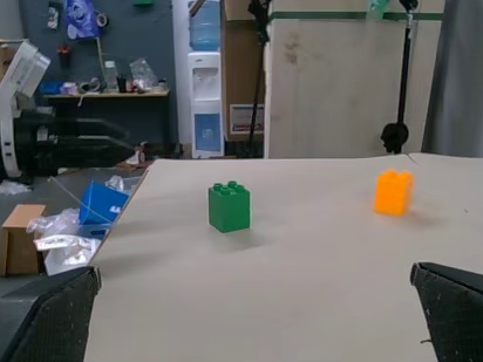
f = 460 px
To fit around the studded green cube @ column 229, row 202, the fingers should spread 43 millimetres.
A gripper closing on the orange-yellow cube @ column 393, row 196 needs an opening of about 38 millimetres.
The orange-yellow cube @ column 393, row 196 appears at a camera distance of 520 millimetres.
